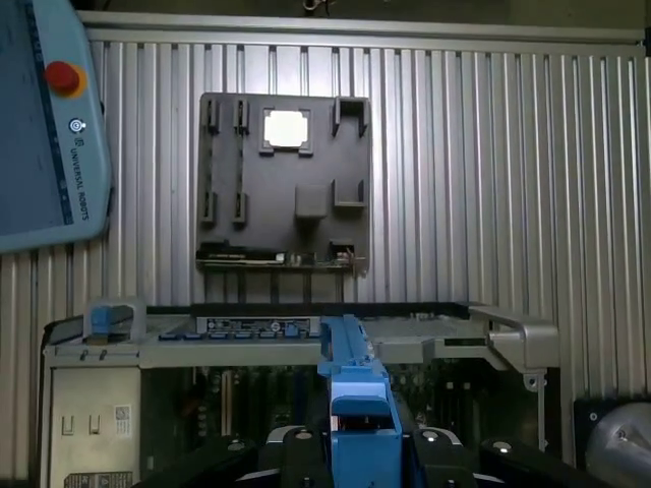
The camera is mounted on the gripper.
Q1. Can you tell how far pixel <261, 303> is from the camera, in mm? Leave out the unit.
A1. 466

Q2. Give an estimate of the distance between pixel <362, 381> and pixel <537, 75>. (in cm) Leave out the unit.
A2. 55.7

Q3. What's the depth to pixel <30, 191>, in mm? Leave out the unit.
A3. 438

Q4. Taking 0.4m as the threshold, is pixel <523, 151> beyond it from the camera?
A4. yes

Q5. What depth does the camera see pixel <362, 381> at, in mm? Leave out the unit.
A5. 113

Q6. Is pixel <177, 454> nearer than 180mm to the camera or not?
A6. no

